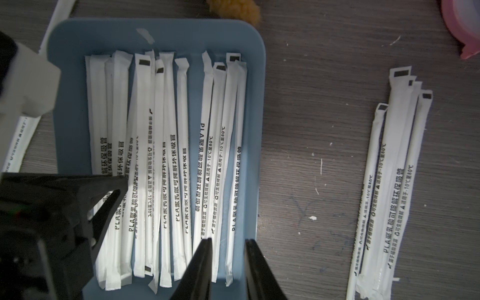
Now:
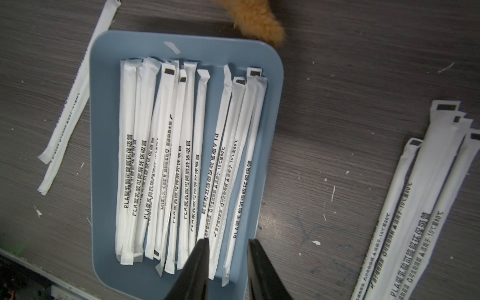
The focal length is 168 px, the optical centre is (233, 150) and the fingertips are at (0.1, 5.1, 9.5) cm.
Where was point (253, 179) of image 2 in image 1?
[245, 165]
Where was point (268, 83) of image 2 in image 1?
[248, 67]
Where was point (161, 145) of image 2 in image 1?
[143, 143]
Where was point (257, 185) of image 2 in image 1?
[250, 171]
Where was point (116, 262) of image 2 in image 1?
[100, 290]
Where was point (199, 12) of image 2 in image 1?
[170, 3]
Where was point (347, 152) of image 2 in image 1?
[328, 124]
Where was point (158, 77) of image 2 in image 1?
[131, 70]
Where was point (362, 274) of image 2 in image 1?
[358, 238]
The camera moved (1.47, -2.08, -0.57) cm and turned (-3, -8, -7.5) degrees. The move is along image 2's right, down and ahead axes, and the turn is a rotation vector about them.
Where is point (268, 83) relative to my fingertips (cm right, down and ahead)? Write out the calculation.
In image 1: (248, 67)
Lens distortion: small
With the camera's turn undone = (248, 67) rotated by (3, 8, 7.5) degrees = (285, 58)
Shift in y = 58 - 83 = -25 px
Pixels from centre = 58 - 150 = -92 px
Depth = (focal length · move down - pixels from centre · move ahead) / shift = (168 · (-2.08) - (-92) · (-0.57)) / (-25) = (-349.44 - 52.44) / (-25) = -401.88 / (-25) = 16.1 cm
Right of the camera ≈ 3.3 cm
Down from the camera ≈ -6.0 cm
Offset = (right, down, depth) - fingertips = (3.3, -6.0, 16.1) - (0.1, 5.1, 9.5) = (3.2, -11.1, 6.6) cm
Between the fingers? no
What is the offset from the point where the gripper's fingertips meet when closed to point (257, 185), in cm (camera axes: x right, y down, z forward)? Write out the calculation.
In image 1: (250, 171)
Lens distortion: small
With the camera's turn undone = (250, 171) rotated by (3, 8, 7.5) degrees = (272, 166)
Shift in y = 166 - 185 = -19 px
Pixels from centre = 166 - 150 = 16 px
Depth = (focal length · move down - pixels from centre · move ahead) / shift = (168 · (-2.08) - 16 · (-0.57)) / (-19) = (-349.44 - (-9.12)) / (-19) = -340.32 / (-19) = 17.9 cm
Right of the camera ≈ 2.5 cm
Down from the camera ≈ 3.5 cm
Offset = (right, down, depth) - fingertips = (2.5, 3.5, 17.9) - (0.1, 5.1, 9.5) = (2.4, -1.6, 8.4) cm
Between the fingers? no
